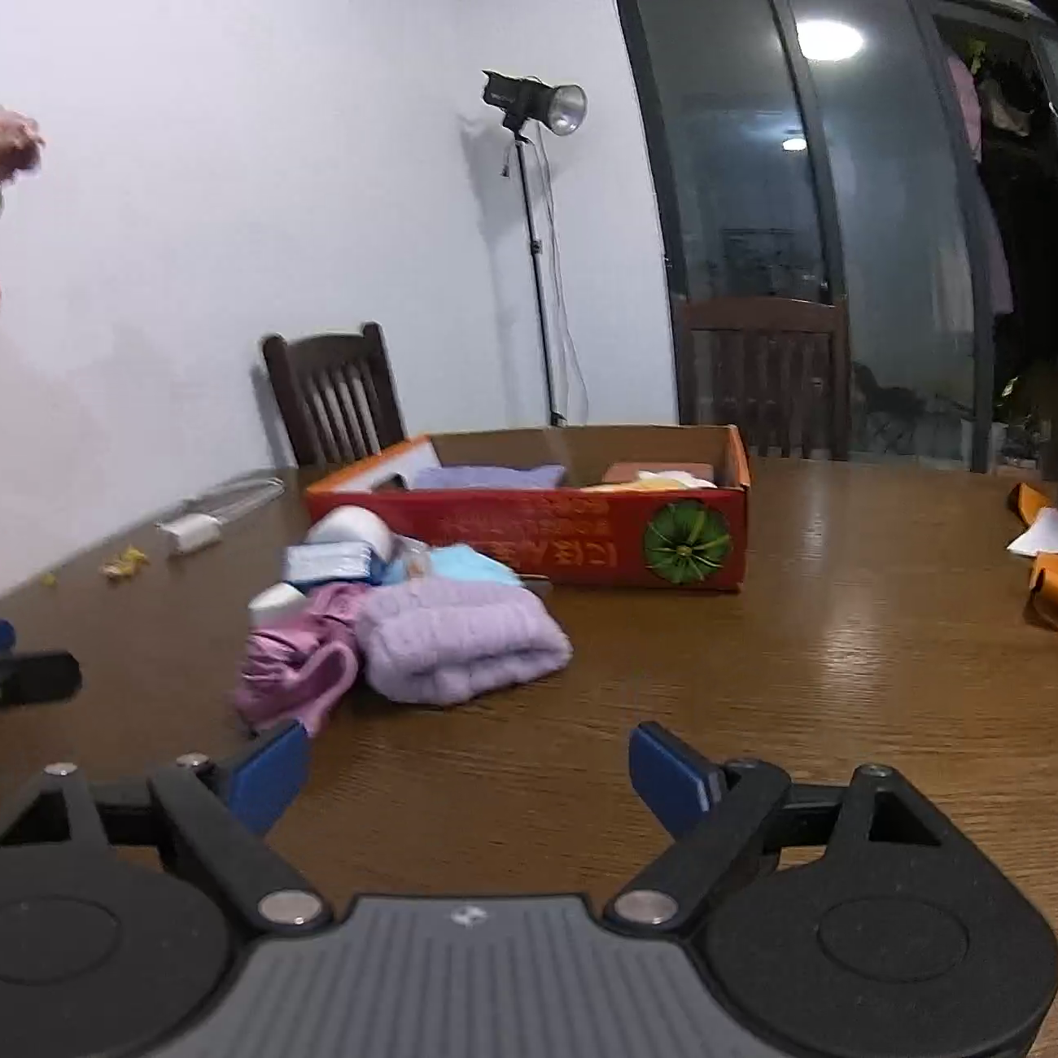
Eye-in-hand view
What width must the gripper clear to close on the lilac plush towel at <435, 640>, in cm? 6.1 centimeters
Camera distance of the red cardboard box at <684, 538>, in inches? 14.1 inches
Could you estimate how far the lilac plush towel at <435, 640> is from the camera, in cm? 29.2 centimeters
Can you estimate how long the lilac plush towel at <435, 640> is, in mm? 95 millimeters
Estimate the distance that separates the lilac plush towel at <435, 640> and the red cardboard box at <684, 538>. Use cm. 17.1 centimeters
